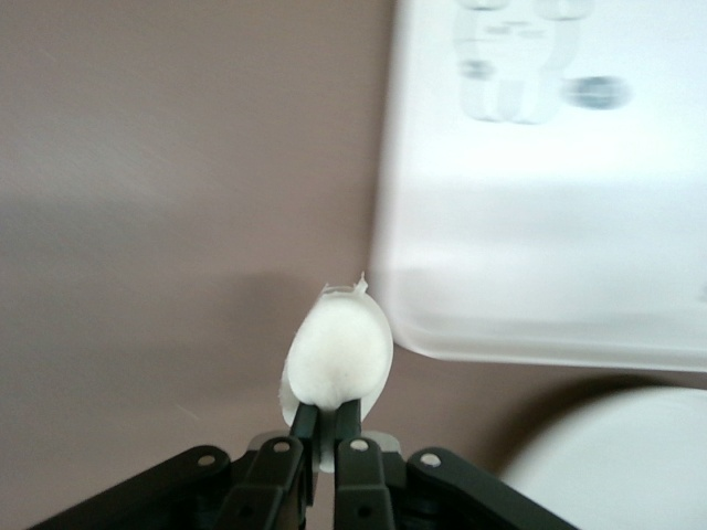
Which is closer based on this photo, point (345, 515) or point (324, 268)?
point (345, 515)

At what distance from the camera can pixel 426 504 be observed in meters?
0.107

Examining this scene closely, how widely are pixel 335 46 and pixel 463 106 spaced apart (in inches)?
2.65

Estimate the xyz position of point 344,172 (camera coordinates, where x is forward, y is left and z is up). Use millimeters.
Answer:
(212, 6, 48)

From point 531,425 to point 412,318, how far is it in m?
0.098

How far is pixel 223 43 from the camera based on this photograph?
0.650 ft

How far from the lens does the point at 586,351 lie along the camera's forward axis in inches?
9.15

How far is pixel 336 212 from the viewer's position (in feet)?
0.705

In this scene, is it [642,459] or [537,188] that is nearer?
[537,188]

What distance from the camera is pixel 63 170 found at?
0.204 metres

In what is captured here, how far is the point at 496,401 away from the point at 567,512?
8.3 cm

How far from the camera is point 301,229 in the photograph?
0.706 ft

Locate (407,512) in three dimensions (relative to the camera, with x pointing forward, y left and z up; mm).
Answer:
(109, -13, -62)

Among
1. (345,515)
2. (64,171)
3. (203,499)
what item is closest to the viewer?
(345,515)

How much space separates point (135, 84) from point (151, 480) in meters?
0.177

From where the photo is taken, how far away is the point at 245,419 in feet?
0.759

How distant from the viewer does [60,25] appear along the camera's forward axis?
0.193 meters

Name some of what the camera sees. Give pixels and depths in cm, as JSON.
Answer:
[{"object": "tray", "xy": [552, 254], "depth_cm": 22.1}, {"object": "bun", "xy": [337, 359], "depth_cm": 14.2}]
